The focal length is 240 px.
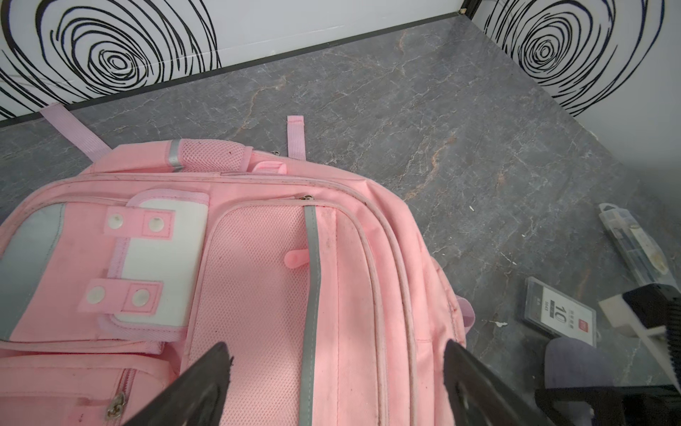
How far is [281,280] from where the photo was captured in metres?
0.19

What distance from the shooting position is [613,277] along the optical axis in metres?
0.34

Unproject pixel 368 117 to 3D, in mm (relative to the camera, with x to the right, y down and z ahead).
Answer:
(51, -158, 405)

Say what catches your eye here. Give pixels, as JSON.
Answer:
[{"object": "clear plastic box", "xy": [552, 313]}, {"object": "long clear case", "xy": [634, 240]}]

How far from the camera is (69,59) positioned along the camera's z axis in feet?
1.10

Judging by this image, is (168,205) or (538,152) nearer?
(168,205)

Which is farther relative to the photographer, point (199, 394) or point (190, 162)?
point (190, 162)

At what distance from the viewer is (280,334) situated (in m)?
0.18

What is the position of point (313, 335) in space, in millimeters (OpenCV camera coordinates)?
(-18, 81, 175)

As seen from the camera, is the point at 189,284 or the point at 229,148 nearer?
the point at 189,284

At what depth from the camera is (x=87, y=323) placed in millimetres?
184

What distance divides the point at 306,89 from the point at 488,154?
332 millimetres

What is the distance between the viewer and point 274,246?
0.20m

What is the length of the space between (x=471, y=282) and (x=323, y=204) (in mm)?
233

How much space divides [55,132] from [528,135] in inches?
29.37

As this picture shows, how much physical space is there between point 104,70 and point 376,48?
46.2 cm

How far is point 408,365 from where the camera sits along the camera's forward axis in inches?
7.17

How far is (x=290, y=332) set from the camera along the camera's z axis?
0.18m
